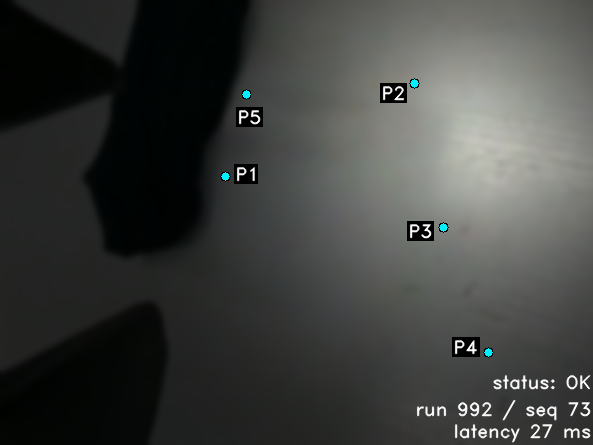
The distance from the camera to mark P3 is 15 inches.
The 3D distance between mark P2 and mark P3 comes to 3 inches.
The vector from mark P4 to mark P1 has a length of 7 inches.
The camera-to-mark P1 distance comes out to 18 inches.
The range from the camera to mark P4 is 14 inches.
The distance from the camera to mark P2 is 16 inches.
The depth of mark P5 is 18 inches.
